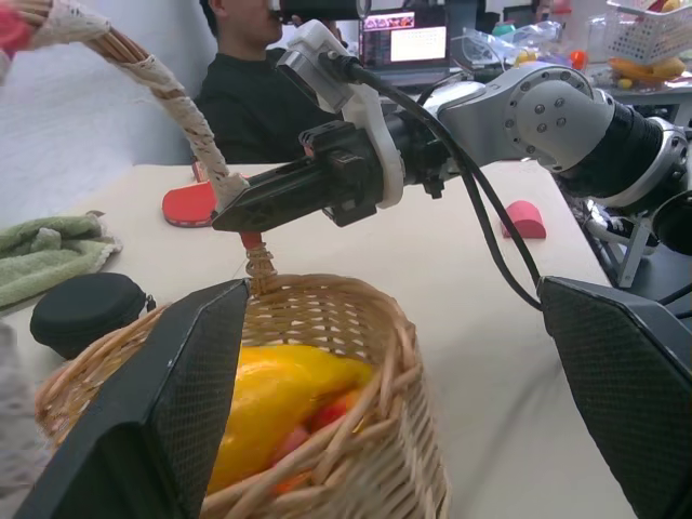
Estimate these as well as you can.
The difference in camera distance, pixel [49, 137] minus pixel [293, 327], is 390mm.
Pixel [177, 425] is at a depth of 63mm.
From where the picture was taken, pixel [248, 18] is about 895mm away.
The direct distance between pixel [49, 137] and pixel [293, 327] works out to 664mm.
Of pixel [155, 364] and pixel [239, 218], the one sitting further away is pixel [239, 218].
Looking through the camera, pixel [587, 183] is about 281mm away.
